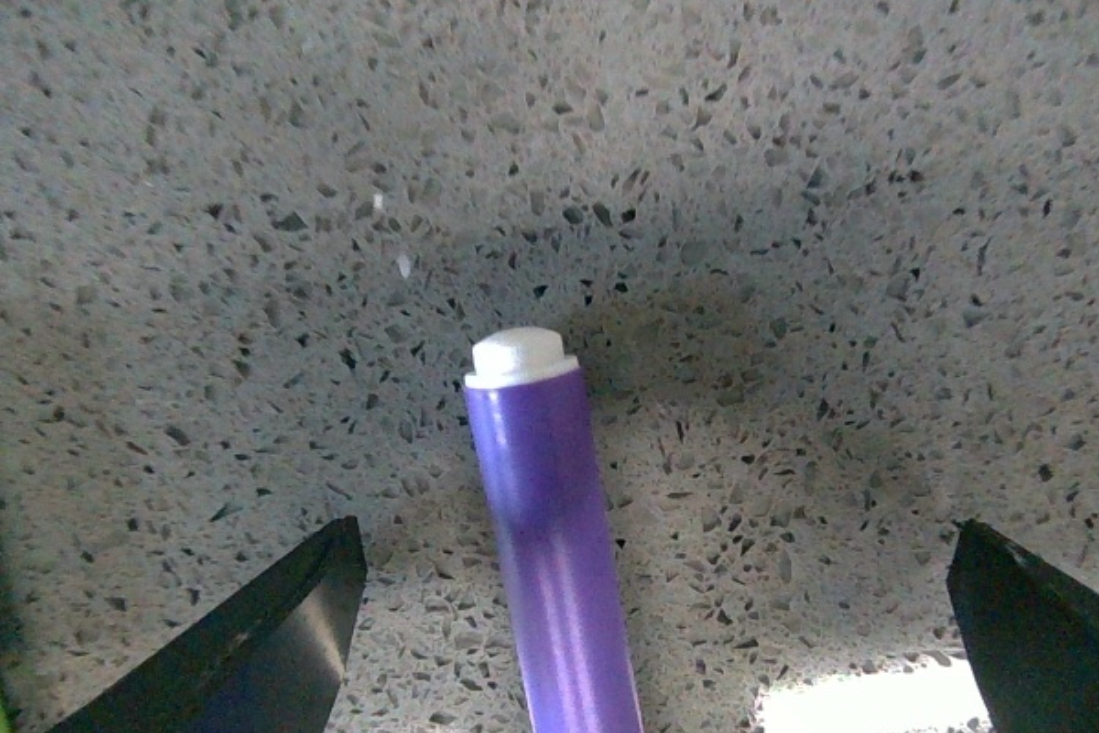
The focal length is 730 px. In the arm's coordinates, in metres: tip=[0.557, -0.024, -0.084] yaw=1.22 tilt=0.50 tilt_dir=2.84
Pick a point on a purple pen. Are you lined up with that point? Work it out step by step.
Purple pen: pixel (526, 389)
Where the gripper would land: (647, 543)
Gap right in the picture ≈ -0.016 m
Gap up in the picture ≈ 0.022 m
Picture right, in the arm's axes = (cos(yaw), sin(yaw)) = (cos(1.22), sin(1.22)) = (0.344, 0.939)
Picture up, in the arm's axes = (-sin(yaw), cos(yaw)) = (-0.939, 0.344)
Move = gap right * picture right + gap up * picture up = -0.016 * (0.344, 0.939) + 0.022 * (-0.939, 0.344) = (-0.026, -0.007) m
Target = tip + move = (0.557, -0.024) + (-0.026, -0.007) = (0.531, -0.031) m
Distance to move = sqrt((-0.026)^2 + (-0.007)^2) = 0.027 m
Lined up (within 0.02 m)? 0.027 >= 0.02, so no
